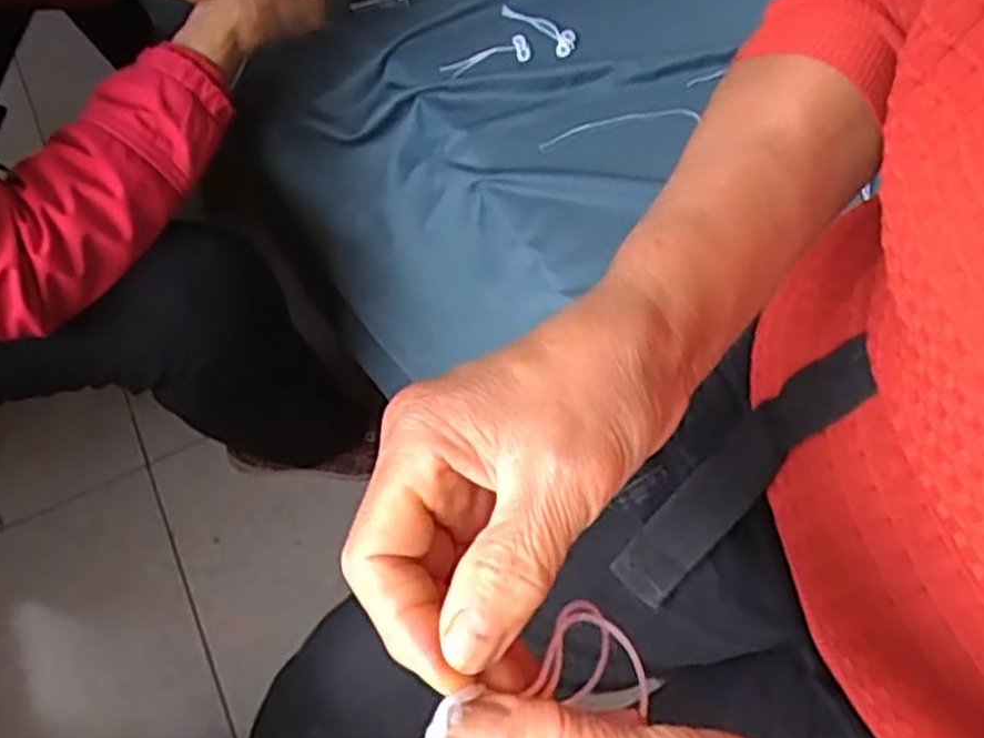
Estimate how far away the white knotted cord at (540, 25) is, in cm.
75.8
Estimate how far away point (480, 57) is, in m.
0.735
